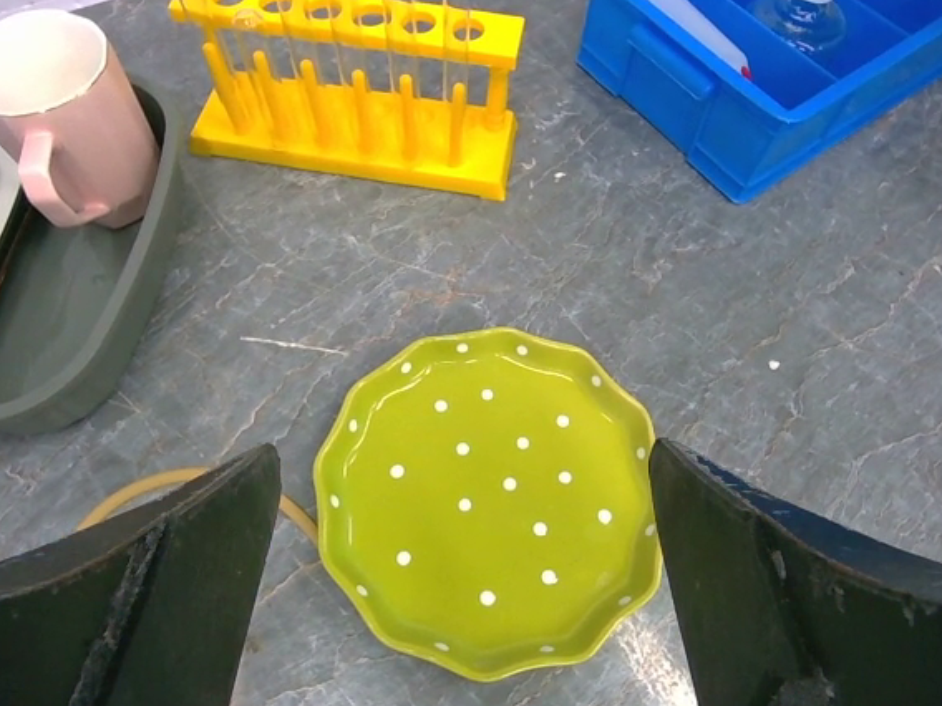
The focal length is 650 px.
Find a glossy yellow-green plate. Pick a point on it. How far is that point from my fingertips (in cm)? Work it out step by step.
Where the fingertips would meet: at (465, 460), depth ≈ 14.9 cm
Glossy yellow-green plate: at (488, 499), depth ≈ 36.5 cm
Ahead = object depth − fingertip depth = 36.5 − 14.9 = 21.6 cm
Right of the fingertips ≈ 1.1 cm
Down from the fingertips ≈ 4.9 cm
Distance = √(ahead² + right² + down²) = √(21.6² + 1.1² + 4.9²) = 22.2 cm
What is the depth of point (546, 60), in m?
0.538
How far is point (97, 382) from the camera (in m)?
0.358
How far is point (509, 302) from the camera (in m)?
0.433
